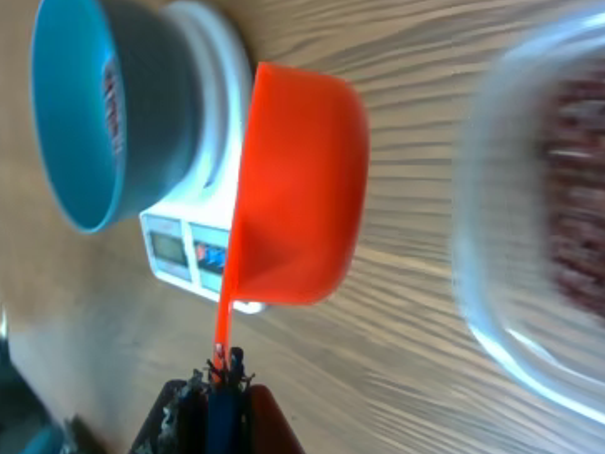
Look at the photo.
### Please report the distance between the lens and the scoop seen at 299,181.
I'd estimate 12.3 cm.

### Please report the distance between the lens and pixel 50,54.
I'd estimate 38.7 cm.

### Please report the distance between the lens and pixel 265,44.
I'd estimate 34.7 cm.

